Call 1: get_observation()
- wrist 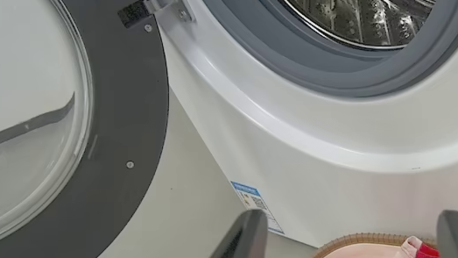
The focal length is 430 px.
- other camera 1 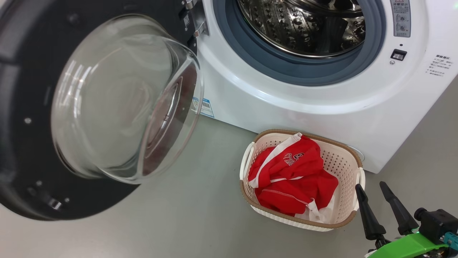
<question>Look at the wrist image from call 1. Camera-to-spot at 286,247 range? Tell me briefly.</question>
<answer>Looks like 0.706 metres.</answer>
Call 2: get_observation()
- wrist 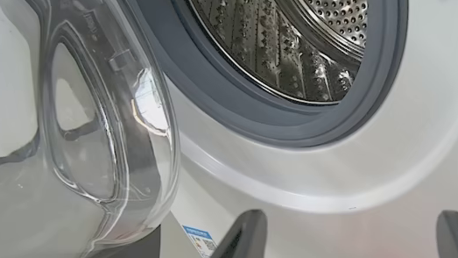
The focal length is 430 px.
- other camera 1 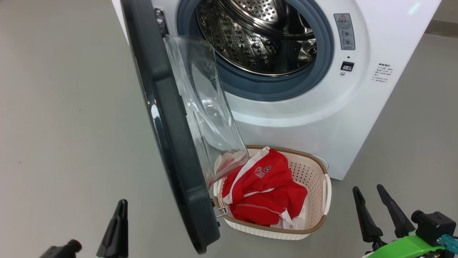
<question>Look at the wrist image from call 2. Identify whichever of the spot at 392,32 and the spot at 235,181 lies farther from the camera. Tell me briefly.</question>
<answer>The spot at 235,181.</answer>
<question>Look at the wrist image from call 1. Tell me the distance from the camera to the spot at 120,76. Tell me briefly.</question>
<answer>Depth: 0.492 metres.</answer>
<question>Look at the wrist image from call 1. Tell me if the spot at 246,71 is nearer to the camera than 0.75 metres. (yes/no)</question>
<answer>yes</answer>
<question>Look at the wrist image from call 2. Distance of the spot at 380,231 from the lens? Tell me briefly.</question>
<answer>Maybe 0.431 metres.</answer>
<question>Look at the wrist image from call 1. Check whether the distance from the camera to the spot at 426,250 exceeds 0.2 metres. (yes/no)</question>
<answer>yes</answer>
